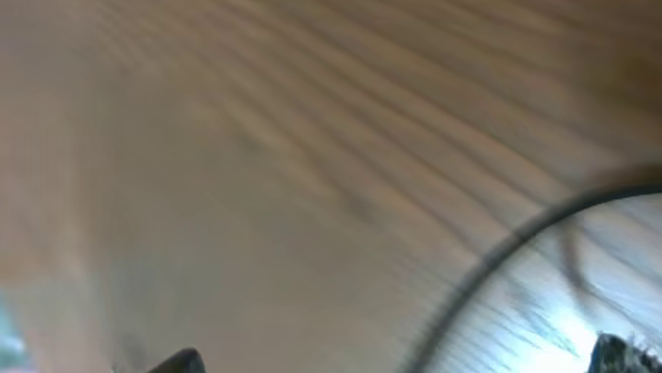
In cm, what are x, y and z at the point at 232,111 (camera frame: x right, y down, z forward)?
(-4.8, -3.7, 25.6)

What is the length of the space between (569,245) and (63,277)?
1.663 feet

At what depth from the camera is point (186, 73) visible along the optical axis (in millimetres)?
286

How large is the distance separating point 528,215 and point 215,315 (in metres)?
0.21

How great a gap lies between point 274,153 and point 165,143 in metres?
0.11

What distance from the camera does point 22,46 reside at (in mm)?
511

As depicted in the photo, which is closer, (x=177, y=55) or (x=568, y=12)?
(x=568, y=12)

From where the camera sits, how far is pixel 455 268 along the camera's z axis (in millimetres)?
165

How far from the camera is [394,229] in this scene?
0.18 m

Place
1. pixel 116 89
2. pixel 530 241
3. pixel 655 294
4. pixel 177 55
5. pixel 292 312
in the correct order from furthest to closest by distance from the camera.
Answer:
pixel 116 89
pixel 177 55
pixel 292 312
pixel 530 241
pixel 655 294

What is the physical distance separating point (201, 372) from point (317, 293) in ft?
0.42

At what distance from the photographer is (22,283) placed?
0.65 m

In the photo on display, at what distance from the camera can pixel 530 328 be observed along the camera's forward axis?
14.6 centimetres

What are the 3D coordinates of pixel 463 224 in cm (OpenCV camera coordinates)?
(4.4, 1.3, 16.1)

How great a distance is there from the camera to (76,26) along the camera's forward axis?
15.77 inches

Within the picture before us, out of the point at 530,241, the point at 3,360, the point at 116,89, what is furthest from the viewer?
the point at 3,360

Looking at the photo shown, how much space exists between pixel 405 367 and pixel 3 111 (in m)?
0.59

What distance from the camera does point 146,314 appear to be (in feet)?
1.21

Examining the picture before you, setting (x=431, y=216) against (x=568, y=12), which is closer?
(x=568, y=12)

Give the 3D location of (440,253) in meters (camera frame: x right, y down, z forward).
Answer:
(0.039, 0.024, 0.169)

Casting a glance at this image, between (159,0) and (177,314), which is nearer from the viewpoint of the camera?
(159,0)

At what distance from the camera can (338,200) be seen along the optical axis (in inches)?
8.10

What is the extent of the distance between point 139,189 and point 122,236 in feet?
0.18
